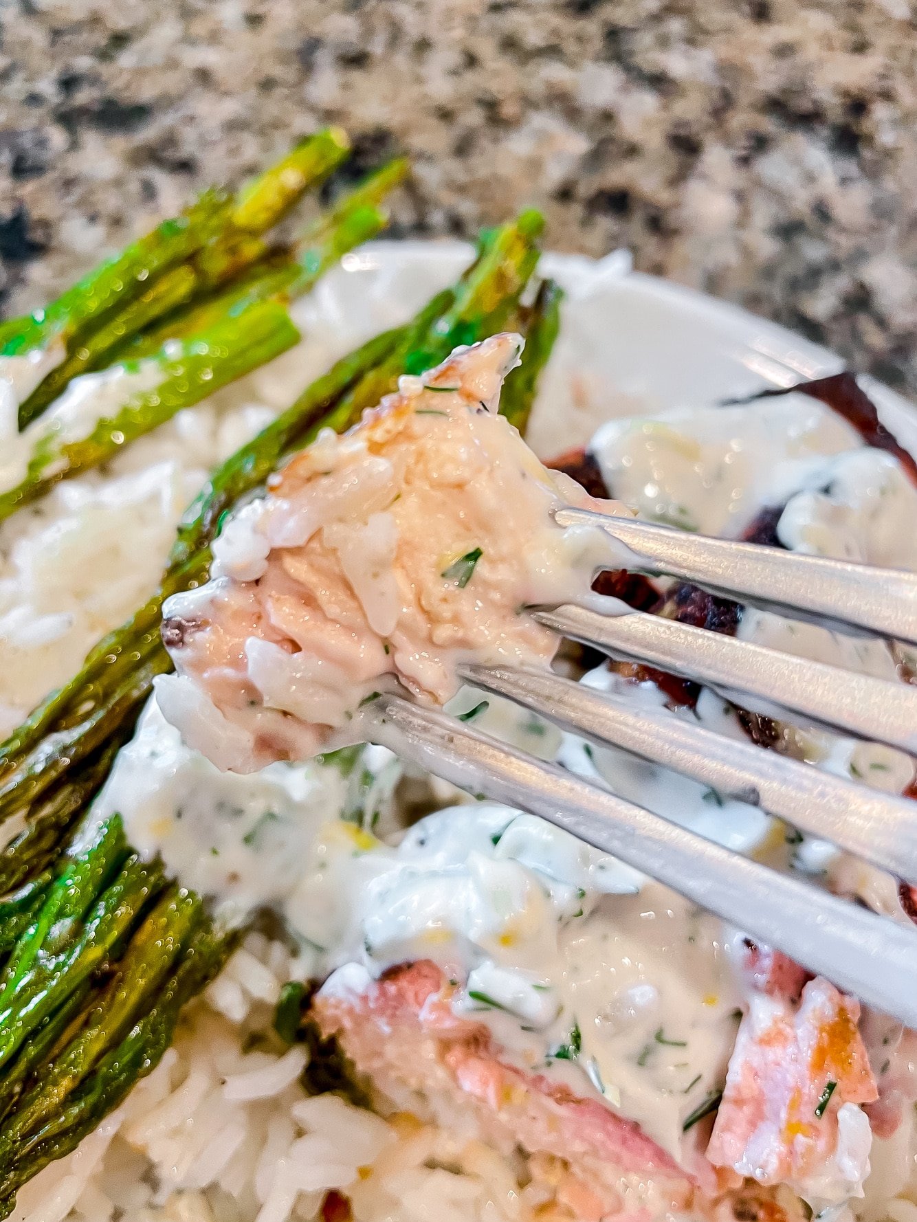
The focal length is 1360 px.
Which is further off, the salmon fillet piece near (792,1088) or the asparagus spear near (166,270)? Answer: The asparagus spear is further away.
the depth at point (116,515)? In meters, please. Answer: 0.174 m.
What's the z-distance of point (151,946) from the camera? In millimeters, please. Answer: 138 mm from the camera.
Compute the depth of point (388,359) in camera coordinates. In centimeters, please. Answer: Looks like 18.5 cm.
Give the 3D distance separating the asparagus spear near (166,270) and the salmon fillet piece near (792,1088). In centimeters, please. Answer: Somewhere around 13.6 cm.
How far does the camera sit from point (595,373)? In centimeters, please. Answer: Somewhere near 20.1 cm.
